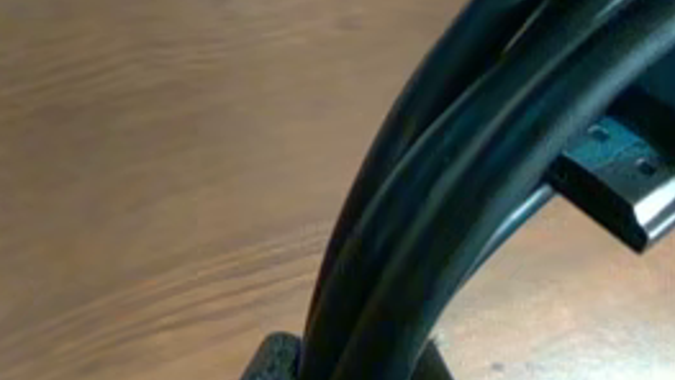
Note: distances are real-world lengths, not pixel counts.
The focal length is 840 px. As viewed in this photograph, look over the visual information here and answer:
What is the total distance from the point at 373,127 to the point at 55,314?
249 mm

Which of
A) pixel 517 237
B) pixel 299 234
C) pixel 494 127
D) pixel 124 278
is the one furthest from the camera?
pixel 517 237

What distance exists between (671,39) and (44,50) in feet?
1.756

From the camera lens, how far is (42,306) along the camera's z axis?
1.709 ft

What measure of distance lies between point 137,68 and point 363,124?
0.166 metres

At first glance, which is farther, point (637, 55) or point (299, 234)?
point (299, 234)

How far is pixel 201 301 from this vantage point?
1.799 ft

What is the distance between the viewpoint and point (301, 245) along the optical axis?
57.7cm

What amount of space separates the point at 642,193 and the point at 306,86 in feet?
1.725

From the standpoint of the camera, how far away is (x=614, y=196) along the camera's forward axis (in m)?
0.092

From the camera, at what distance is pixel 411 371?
0.086 metres

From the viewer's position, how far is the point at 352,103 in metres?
0.615

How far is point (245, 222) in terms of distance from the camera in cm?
56.9

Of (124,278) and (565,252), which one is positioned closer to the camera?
(124,278)

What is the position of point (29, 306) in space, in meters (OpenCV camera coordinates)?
(-0.185, 0.069, 0.518)

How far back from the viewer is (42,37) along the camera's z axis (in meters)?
0.560

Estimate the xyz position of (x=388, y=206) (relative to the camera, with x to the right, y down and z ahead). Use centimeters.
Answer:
(0.5, 0.2, 8.4)

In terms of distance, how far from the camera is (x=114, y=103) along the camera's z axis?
1.848 ft

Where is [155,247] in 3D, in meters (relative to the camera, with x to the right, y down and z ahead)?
(-0.117, 0.036, 0.548)

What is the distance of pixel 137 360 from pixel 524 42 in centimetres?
48.3

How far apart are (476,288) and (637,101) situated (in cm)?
52.2

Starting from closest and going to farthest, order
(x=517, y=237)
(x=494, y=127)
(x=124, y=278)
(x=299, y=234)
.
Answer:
1. (x=494, y=127)
2. (x=124, y=278)
3. (x=299, y=234)
4. (x=517, y=237)

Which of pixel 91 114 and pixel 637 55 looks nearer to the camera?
pixel 637 55
